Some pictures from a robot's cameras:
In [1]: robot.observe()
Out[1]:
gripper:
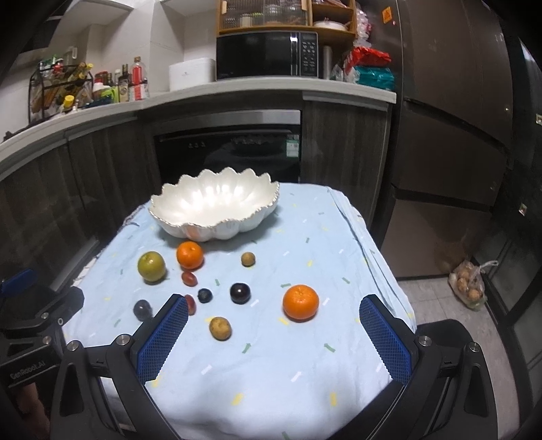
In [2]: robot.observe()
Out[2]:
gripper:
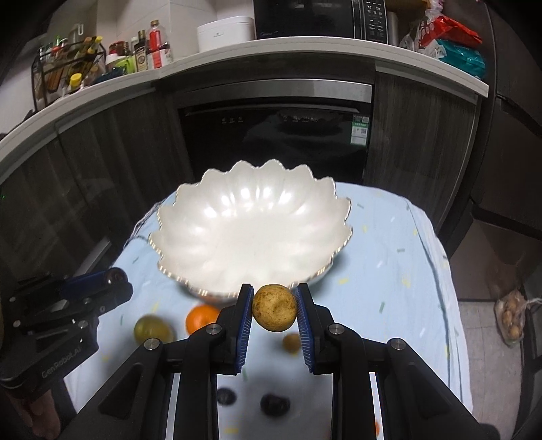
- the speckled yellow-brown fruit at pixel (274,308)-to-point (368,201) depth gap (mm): 274
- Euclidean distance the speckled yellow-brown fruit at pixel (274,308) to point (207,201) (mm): 300
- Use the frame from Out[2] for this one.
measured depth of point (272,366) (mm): 185
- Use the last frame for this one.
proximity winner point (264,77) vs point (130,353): point (130,353)
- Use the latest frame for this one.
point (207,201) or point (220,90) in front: point (207,201)
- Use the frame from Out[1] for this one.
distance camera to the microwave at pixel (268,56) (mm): 623
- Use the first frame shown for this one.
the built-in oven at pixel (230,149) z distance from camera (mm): 703
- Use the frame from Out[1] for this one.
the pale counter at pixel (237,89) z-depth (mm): 546
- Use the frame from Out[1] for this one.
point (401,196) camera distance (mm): 640
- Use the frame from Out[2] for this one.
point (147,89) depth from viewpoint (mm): 431
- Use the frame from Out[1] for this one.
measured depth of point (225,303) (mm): 264
